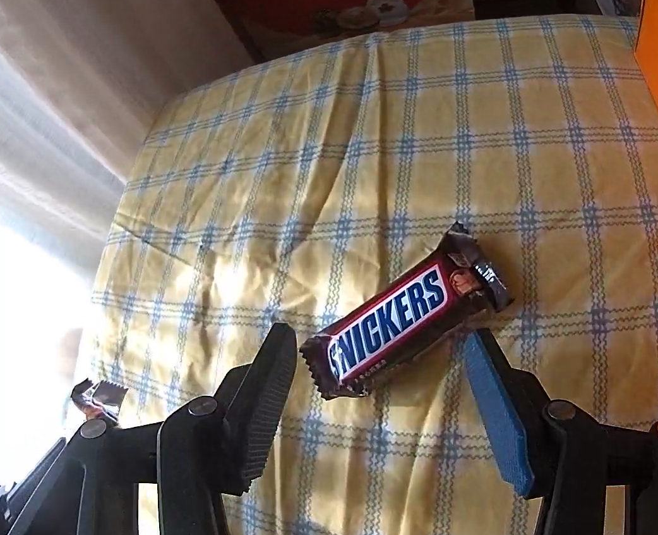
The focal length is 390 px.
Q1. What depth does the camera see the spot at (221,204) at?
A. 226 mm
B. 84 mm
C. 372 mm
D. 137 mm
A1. A

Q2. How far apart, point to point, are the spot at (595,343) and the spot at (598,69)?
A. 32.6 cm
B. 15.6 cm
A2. B

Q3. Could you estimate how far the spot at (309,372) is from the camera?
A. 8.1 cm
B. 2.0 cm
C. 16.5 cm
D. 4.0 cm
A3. C

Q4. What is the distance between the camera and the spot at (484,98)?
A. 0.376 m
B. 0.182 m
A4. B

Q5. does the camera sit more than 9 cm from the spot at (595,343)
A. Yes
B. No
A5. A

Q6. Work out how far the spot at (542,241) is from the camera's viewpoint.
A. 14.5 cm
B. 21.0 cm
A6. A

